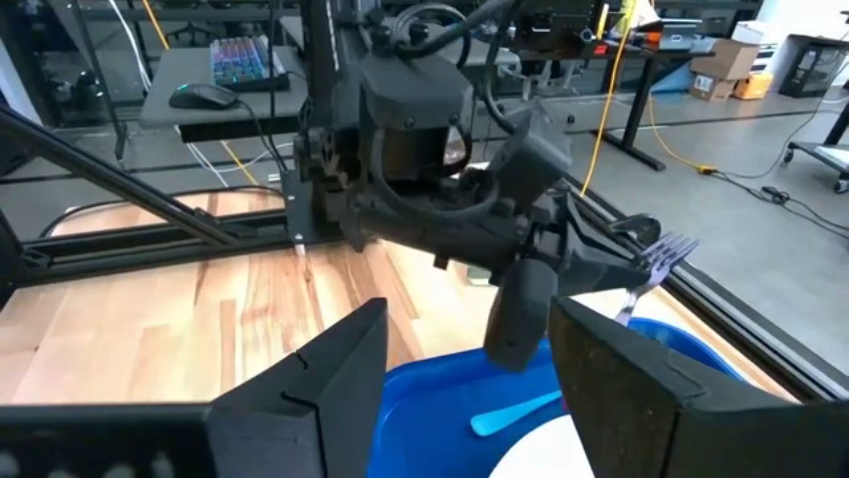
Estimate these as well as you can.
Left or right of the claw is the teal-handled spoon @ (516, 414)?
right
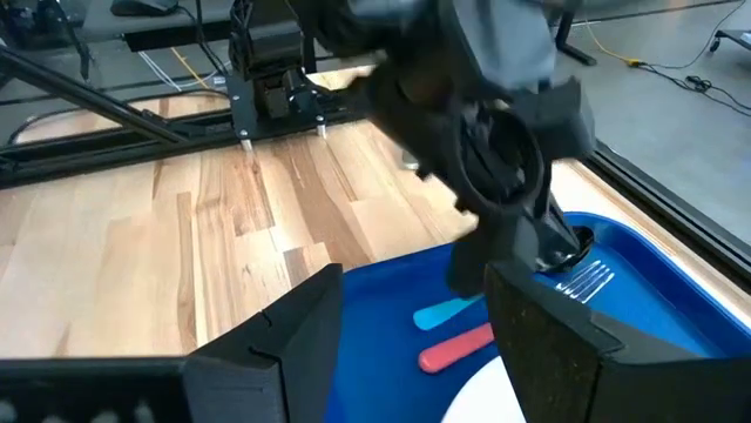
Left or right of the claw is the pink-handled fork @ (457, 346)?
right
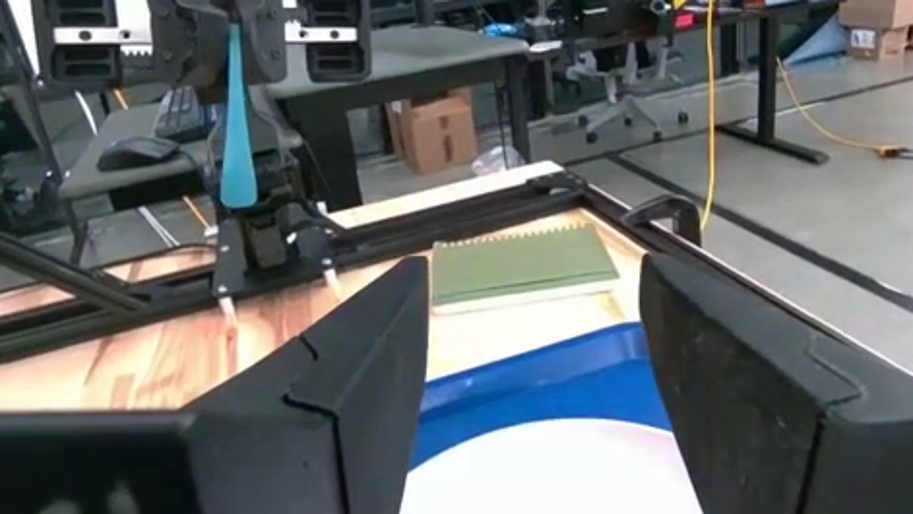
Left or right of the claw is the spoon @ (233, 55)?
left
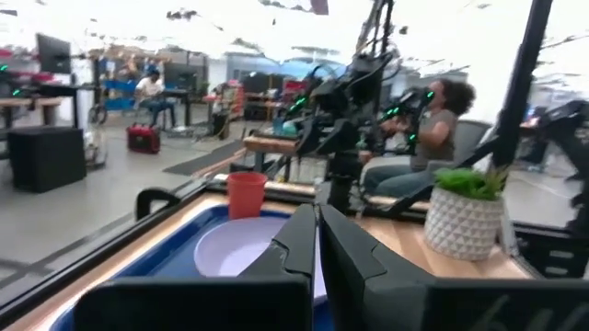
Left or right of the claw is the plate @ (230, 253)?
left
